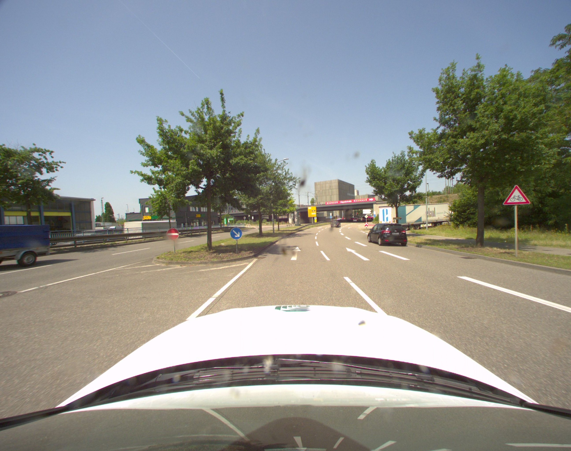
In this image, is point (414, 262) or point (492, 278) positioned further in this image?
point (414, 262)

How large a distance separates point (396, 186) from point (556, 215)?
10.0 m

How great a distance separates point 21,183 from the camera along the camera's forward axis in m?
10.6

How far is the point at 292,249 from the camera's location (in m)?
12.9

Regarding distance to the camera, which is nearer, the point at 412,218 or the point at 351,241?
the point at 351,241

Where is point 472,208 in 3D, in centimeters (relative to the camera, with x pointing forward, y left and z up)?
(2460, -2109, 180)

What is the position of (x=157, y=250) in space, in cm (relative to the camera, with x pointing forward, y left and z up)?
(1348, 833, -167)

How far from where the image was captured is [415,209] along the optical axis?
110 feet

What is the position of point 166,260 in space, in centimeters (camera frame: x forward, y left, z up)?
(894, 515, -149)

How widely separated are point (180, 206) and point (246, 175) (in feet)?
60.6

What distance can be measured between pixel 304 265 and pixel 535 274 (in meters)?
6.93

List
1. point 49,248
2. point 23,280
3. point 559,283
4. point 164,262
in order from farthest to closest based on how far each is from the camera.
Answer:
point 49,248, point 164,262, point 23,280, point 559,283

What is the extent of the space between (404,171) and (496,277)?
607 inches

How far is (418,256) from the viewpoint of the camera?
986 centimetres

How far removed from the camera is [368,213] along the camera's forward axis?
3694 cm

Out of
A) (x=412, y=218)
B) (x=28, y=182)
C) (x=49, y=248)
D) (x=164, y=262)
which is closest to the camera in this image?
(x=164, y=262)

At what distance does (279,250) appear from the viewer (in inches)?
486

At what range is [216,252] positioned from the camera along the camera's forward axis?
10746 mm

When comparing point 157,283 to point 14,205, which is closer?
point 157,283

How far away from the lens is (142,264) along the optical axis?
8887mm

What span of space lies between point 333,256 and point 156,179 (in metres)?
8.83

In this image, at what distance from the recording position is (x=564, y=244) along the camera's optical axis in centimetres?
1045

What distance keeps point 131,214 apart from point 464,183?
50169 millimetres
